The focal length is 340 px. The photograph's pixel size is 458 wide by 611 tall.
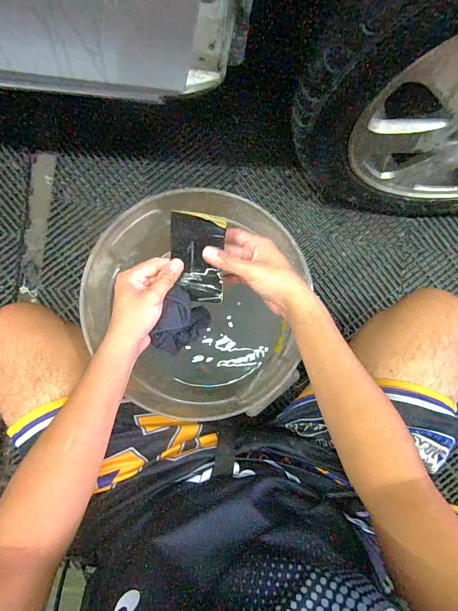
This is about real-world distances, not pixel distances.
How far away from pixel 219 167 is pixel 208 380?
0.477m

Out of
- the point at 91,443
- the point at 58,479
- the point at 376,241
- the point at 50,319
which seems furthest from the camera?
the point at 376,241

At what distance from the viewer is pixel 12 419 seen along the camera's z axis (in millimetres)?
439

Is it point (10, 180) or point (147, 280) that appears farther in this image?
point (10, 180)

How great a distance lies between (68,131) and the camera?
0.781m

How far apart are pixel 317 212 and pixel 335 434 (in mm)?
534

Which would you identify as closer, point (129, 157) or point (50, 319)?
point (50, 319)

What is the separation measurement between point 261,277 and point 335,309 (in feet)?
1.289

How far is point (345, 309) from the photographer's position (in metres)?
0.748

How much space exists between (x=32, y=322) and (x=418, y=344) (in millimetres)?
538

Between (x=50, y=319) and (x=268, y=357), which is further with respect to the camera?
(x=268, y=357)

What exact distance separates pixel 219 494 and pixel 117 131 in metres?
0.752

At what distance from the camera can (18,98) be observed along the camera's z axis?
76.8 cm

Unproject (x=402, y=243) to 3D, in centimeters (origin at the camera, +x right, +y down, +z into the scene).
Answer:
(38.7, -13.2, 76.7)

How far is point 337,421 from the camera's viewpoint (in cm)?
37.7

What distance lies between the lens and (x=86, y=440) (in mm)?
360

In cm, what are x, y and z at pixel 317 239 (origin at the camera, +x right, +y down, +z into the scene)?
(19.8, -14.0, 76.9)

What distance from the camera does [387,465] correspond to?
330mm

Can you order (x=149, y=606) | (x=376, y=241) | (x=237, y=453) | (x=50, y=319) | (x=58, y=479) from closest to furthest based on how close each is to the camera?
(x=149, y=606), (x=58, y=479), (x=237, y=453), (x=50, y=319), (x=376, y=241)

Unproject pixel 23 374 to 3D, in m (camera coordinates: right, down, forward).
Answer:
(-0.269, 0.092, 0.438)

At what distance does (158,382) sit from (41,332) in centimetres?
19.0

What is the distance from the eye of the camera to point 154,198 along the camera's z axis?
48.3cm

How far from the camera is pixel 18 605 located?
0.249 meters
